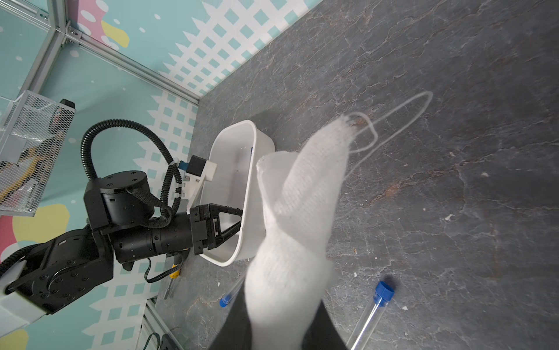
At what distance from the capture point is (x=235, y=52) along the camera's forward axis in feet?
2.02

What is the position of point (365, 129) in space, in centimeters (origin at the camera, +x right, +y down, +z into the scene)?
(12.7, -5.2, 27.4)

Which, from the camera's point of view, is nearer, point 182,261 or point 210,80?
point 182,261

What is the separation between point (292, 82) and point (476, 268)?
0.38 metres

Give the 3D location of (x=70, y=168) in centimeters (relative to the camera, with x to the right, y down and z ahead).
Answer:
(-60.5, -0.3, 57.7)

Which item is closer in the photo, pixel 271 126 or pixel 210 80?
pixel 271 126

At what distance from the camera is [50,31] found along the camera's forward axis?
0.55m

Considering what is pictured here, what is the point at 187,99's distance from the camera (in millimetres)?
842

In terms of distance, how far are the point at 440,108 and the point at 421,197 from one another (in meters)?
0.10

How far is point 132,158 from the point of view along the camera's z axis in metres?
0.69

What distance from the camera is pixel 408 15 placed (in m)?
0.27

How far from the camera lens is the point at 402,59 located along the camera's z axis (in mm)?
261

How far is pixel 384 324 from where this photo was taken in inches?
8.16

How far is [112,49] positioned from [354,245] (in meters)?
0.90

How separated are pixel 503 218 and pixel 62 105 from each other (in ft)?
2.62

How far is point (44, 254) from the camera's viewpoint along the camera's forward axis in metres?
0.25

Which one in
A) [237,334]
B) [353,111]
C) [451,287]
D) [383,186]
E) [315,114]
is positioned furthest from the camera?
[315,114]

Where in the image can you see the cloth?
[296,212]
